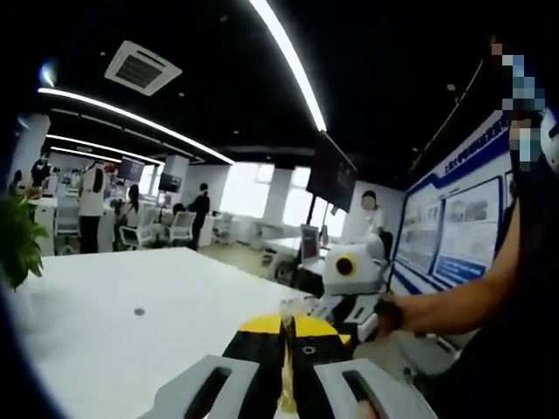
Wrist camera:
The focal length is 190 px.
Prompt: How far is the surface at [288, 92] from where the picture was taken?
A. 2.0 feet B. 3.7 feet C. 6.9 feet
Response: C.

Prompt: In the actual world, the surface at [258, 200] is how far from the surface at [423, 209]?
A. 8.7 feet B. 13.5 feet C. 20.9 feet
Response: B.

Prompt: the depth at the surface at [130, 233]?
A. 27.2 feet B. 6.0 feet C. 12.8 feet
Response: B.

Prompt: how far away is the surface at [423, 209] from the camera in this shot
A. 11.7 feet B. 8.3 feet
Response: B.

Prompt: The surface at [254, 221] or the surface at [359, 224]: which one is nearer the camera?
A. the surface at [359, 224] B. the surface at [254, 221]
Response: A.

